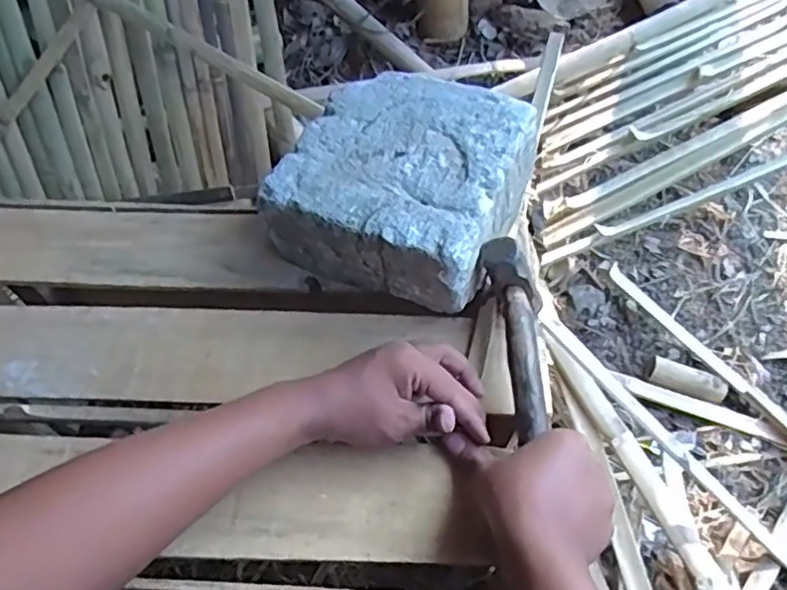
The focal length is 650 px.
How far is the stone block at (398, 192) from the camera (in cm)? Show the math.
Endpoints: (282, 156), (512, 226)
True size ≈ 22.2 cm
Size in the image = √((512 - 282)² + (226 - 156)²) = 240 px
Depth = focal length × true size / size in the image = 650 × 22.2 / 240 = 60.1 cm
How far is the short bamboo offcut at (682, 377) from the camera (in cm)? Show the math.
Endpoints: (646, 367), (727, 394)
True size ≈ 12.0 cm
Size in the image = √((727 - 646)² + (394 - 367)²) = 85 px
Depth = focal length × true size / size in the image = 650 × 12.0 / 85 = 91.8 cm
